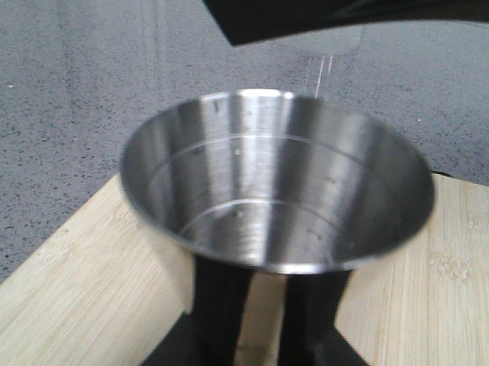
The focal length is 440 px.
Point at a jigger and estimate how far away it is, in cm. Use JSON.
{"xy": [280, 191], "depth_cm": 10.9}
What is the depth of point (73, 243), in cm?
21.0
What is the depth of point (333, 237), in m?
0.11
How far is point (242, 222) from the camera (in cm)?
11.3
